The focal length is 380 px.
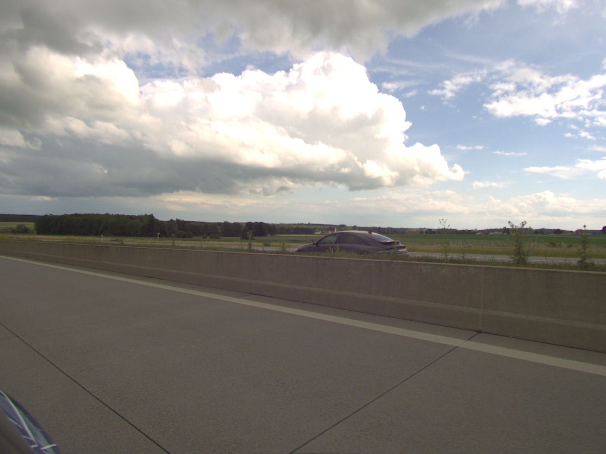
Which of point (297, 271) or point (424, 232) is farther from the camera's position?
point (424, 232)

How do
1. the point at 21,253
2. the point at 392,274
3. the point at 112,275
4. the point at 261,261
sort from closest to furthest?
the point at 392,274
the point at 261,261
the point at 112,275
the point at 21,253

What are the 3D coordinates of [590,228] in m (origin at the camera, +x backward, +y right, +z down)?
(-4.91, 3.84, 0.02)

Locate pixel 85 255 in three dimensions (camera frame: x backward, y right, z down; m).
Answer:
(-16.41, -9.22, 1.20)

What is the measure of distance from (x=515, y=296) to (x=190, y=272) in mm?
8217

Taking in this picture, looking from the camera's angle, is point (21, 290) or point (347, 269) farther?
point (21, 290)

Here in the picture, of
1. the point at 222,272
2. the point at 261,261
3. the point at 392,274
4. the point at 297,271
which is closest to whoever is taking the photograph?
the point at 392,274

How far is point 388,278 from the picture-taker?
642 cm

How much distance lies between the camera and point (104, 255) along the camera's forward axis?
49.1 feet

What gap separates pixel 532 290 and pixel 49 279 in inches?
518

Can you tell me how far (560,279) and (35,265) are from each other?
2035 centimetres

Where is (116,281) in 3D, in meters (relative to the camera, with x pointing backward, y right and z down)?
(-11.52, -5.56, 1.57)

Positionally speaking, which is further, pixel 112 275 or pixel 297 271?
pixel 112 275

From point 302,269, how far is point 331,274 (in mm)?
796

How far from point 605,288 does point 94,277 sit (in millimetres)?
13351

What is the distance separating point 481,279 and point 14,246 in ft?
96.5

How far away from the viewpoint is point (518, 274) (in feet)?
16.5

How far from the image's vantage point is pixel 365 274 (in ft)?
22.0

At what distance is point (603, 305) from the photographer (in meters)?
4.35

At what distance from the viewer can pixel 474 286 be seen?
536 centimetres

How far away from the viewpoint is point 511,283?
5071 mm

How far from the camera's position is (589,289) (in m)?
4.45

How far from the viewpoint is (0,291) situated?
992cm
